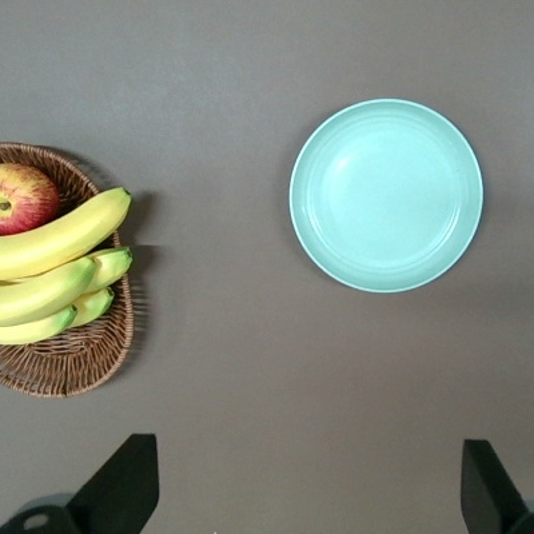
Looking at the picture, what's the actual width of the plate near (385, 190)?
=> About 198 mm
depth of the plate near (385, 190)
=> About 548 mm
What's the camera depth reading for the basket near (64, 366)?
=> About 591 mm
